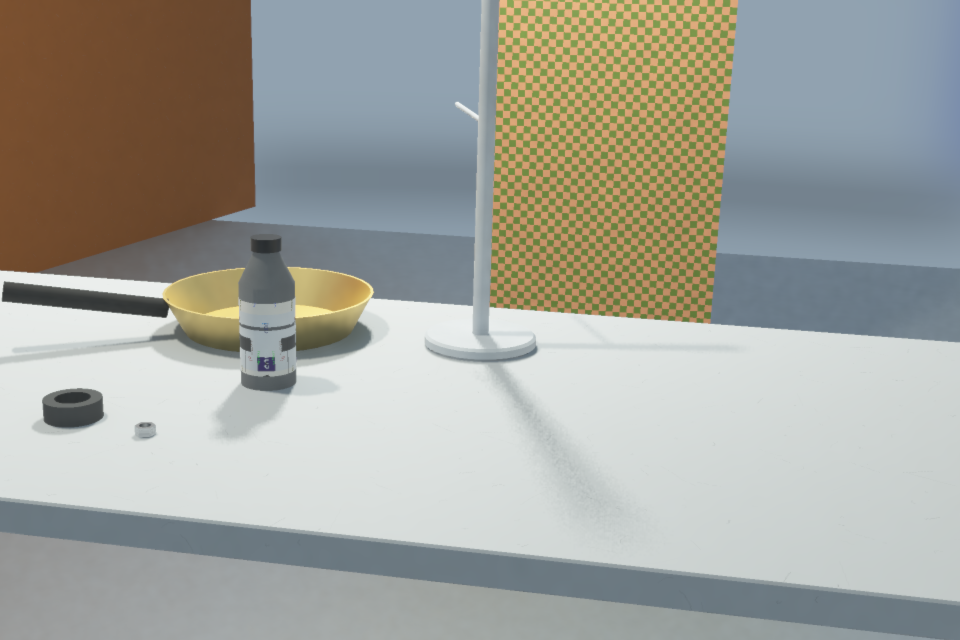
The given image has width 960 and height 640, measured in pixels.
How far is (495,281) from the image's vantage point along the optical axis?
10.519ft

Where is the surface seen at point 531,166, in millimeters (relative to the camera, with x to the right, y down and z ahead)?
(137, -407, 3104)

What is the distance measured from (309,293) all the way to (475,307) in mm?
254

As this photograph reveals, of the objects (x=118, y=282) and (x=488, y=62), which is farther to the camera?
(x=118, y=282)

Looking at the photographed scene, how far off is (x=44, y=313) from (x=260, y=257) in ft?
1.341

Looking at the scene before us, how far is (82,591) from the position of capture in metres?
2.331

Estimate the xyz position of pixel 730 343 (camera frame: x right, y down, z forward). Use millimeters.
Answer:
(291, 27, 1361)

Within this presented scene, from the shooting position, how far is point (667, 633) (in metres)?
2.243

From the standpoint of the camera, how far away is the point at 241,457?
994mm

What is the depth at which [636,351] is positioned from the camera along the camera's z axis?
1.320 m

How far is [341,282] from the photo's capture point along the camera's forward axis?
1.437 m

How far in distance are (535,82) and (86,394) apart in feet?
7.022

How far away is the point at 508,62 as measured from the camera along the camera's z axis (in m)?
3.043

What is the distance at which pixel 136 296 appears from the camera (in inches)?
50.95

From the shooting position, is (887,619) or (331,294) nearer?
(887,619)

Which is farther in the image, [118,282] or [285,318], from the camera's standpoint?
[118,282]

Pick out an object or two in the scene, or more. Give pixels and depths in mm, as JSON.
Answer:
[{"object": "bottle", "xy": [267, 318], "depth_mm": 1137}, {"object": "pan", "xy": [221, 302], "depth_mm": 1426}]

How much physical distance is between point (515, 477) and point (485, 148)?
42.6cm
